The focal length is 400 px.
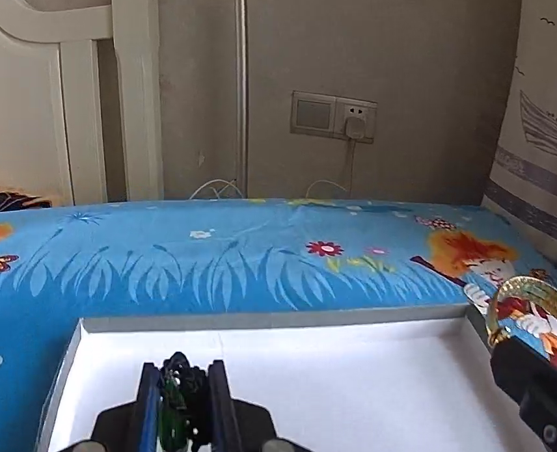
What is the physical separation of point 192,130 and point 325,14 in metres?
0.368

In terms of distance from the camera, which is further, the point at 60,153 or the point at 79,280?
the point at 60,153

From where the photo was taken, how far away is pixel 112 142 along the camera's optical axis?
77.9 cm

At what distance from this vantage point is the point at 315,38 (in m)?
0.741

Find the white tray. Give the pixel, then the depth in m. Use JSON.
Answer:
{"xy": [347, 401], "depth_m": 0.234}

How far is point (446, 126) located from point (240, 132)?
1.488 feet

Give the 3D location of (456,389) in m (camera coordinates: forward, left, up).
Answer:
(0.249, -0.132, -0.108)

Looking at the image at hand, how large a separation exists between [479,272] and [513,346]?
0.334 metres

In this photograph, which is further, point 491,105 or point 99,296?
point 491,105

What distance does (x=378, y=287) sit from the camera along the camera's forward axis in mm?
361

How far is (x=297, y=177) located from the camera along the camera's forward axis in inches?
33.79

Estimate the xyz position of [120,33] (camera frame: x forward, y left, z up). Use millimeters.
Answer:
(654, 273, 374)

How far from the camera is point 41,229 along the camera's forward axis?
0.378 metres

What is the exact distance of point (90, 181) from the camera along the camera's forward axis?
80.1 cm

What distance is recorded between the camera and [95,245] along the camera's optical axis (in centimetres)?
37.0

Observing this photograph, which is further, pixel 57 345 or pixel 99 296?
pixel 99 296

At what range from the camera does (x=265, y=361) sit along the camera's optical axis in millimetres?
254

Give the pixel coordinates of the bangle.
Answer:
(537, 323)

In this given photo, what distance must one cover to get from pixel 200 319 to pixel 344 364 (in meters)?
0.104
